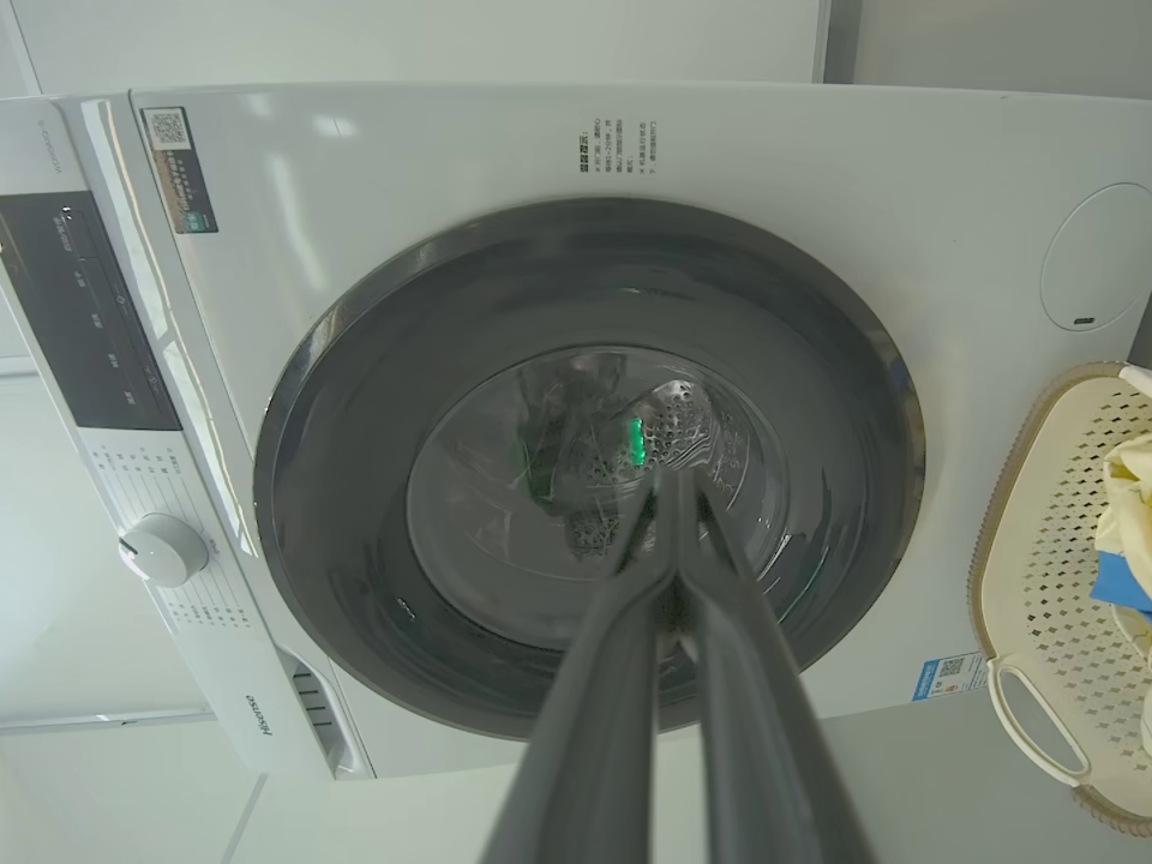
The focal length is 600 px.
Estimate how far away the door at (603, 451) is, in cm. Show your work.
Real size: about 41.4 cm
Endpoints: (260, 536), (907, 376)
Size in pixels = sqrt((907 - 260)^2 + (536 - 376)^2) = 666 px
Distance from the camera = focal length * real size / size in pixels = 600 * 41.4 / 666 = 37.3 cm
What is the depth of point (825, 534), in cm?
44.9
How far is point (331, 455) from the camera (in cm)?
35.8
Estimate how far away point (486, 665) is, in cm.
48.7
